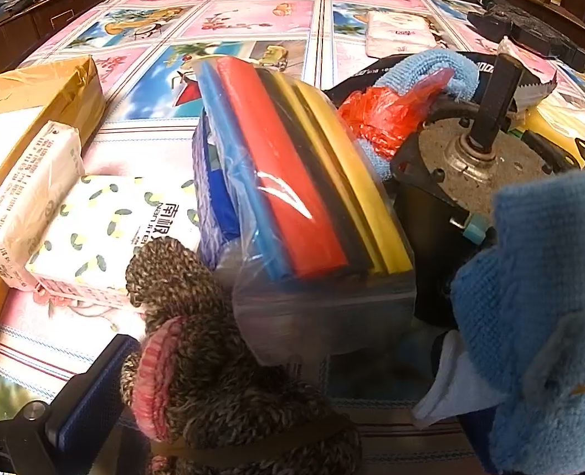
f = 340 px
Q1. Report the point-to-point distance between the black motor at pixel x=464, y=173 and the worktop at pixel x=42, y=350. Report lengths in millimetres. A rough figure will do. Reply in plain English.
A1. That's roughly 163 millimeters.

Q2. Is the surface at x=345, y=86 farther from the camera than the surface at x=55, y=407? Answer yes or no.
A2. yes

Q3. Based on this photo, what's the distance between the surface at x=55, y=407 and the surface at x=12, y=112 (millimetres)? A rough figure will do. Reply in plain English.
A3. Around 247 millimeters, point to point.

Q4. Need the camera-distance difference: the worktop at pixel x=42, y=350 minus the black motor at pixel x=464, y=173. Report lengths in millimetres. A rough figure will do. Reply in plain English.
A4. 21 millimeters.

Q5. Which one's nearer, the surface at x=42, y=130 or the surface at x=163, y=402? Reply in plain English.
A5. The closer one is the surface at x=163, y=402.

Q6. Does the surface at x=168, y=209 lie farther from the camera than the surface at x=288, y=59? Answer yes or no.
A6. no

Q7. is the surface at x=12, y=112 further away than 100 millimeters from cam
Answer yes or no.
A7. yes

